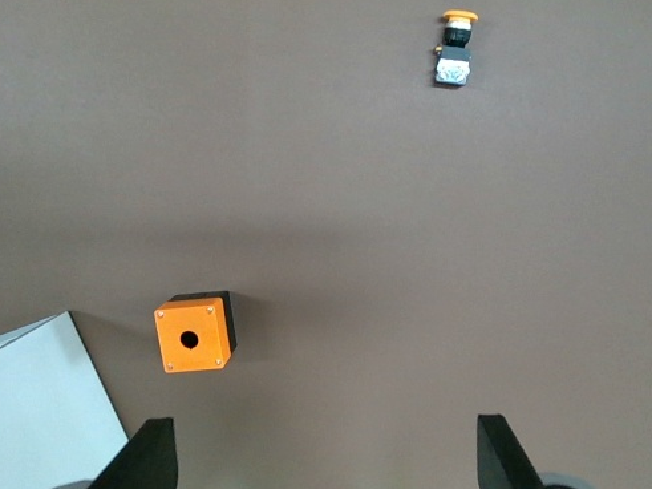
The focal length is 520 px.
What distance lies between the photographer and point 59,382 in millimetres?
617

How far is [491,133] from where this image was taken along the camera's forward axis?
0.591 m

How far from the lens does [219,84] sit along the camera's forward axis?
60.8cm

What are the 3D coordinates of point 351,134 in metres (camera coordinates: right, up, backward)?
(0.030, 0.129, -0.605)

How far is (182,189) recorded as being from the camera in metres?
0.636

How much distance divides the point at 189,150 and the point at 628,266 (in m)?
0.554

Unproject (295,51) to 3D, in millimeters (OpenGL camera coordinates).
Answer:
(-35, 223, -593)

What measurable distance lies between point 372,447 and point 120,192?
1.505ft

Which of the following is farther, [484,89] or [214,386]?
[214,386]

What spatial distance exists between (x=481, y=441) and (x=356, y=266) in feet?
1.623

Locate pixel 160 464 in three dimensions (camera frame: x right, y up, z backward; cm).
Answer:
(-4.5, -6.0, -14.3)

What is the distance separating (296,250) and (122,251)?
0.218 meters

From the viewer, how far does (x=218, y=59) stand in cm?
60.3

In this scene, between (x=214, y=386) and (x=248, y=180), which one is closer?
(x=248, y=180)

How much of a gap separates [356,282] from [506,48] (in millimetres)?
327

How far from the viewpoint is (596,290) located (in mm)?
615

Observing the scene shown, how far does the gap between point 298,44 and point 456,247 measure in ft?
0.997

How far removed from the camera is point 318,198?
2.046ft

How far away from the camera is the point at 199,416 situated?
2.275 ft

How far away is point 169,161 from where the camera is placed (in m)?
0.631
